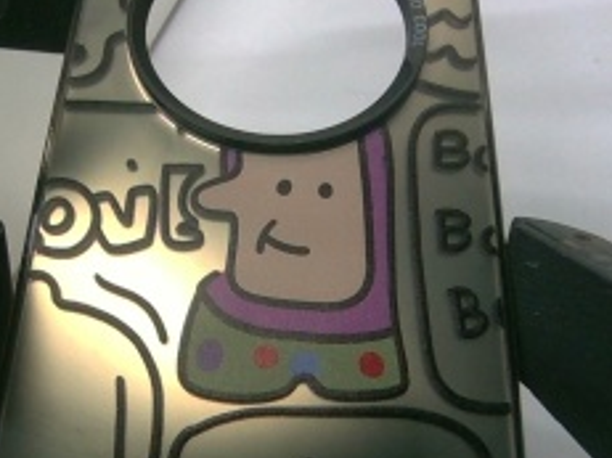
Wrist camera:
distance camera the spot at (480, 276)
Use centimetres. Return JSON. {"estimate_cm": 8.6}
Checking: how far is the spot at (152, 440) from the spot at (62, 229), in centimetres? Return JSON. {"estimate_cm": 3.4}
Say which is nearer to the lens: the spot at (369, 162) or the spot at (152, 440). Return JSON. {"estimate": "spot at (152, 440)"}
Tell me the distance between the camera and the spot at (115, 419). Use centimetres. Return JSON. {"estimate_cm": 7.2}
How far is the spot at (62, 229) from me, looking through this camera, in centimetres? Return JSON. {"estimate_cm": 8.1}
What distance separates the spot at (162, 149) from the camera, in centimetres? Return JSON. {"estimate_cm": 8.8}
